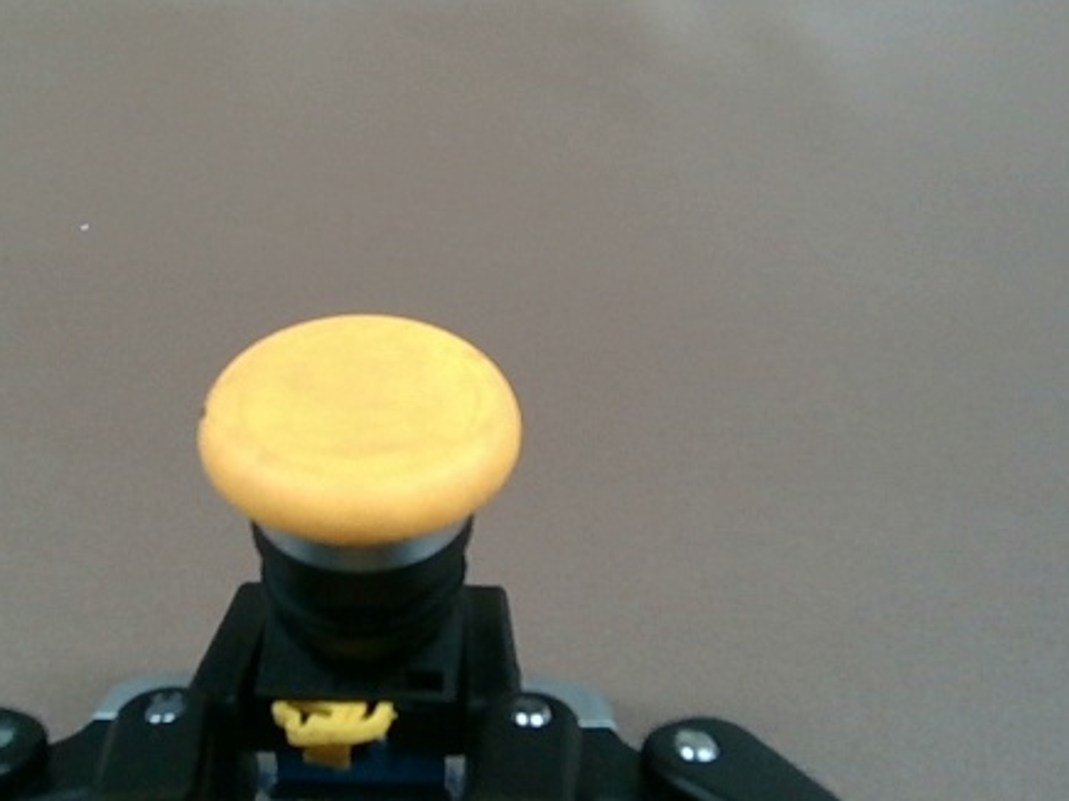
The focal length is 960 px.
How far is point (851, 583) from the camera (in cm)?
18.8
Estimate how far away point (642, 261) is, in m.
0.28
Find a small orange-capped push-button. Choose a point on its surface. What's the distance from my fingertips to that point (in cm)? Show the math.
Where the fingertips would meet: pixel (370, 699), depth ≈ 16.4 cm
Small orange-capped push-button: pixel (360, 428), depth ≈ 10.4 cm
Ahead = object depth − fingertip depth = 10.4 − 16.4 = -6.0 cm
Right of the fingertips ≈ 0.3 cm
Down from the fingertips ≈ -5.3 cm
Distance = √(ahead² + right² + down²) = √((-6.0)² + 0.3² + (-5.3)²) = 8.0 cm
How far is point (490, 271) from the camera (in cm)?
26.9
